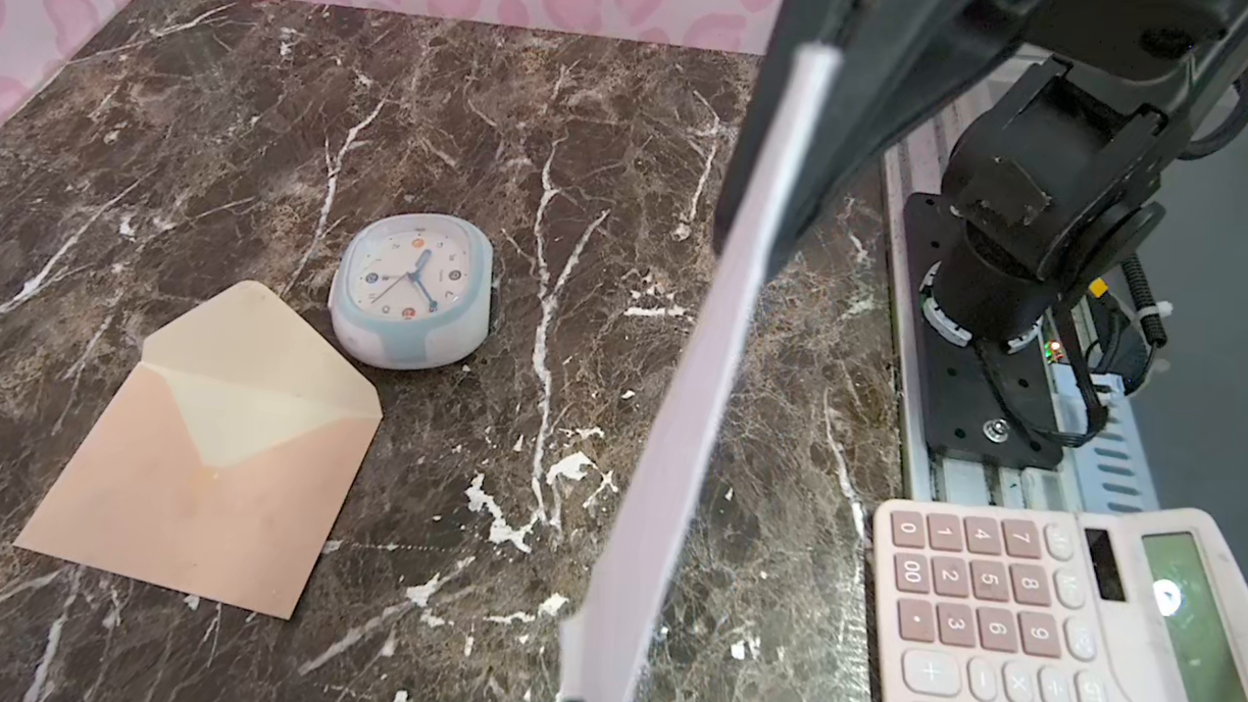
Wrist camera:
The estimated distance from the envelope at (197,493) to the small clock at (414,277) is sixteen centimetres.
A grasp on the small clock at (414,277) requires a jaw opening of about nine centimetres.
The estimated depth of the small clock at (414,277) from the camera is forty-two centimetres.
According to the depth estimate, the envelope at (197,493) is thirty-eight centimetres from the camera.
